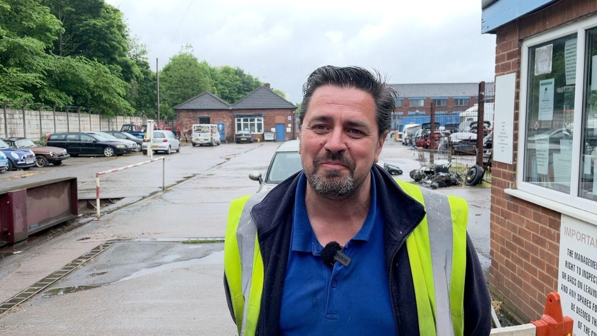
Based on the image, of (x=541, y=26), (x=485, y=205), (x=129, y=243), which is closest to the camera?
(x=541, y=26)

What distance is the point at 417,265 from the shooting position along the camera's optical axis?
169 centimetres

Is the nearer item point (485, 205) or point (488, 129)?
point (485, 205)

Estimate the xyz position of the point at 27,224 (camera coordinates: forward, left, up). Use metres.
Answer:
(8.02, 4.66, -0.97)

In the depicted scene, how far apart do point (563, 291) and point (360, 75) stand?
2781 mm

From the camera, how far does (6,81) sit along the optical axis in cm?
2745

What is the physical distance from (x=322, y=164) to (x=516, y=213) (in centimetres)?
317

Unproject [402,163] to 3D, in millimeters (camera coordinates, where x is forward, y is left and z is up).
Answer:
(22859, -5108, 228)

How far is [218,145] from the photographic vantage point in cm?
4456

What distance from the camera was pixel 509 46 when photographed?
175 inches

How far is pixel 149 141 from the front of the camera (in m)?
15.9

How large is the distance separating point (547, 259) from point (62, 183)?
29.0 ft

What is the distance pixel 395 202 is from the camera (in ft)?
6.22

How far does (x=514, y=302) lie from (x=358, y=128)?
345 cm

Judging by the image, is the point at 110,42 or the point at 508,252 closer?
the point at 508,252

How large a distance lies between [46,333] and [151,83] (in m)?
57.4

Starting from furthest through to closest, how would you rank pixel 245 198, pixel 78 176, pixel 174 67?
1. pixel 174 67
2. pixel 78 176
3. pixel 245 198

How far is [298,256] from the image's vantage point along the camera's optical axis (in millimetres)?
1825

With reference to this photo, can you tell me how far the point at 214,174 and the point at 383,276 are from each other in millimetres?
17556

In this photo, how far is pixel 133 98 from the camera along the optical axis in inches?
2016

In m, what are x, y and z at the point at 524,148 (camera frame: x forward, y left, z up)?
(4.28, -2.07, 0.18)

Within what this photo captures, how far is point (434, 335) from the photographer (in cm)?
164

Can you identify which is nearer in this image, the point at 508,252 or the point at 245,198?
the point at 245,198
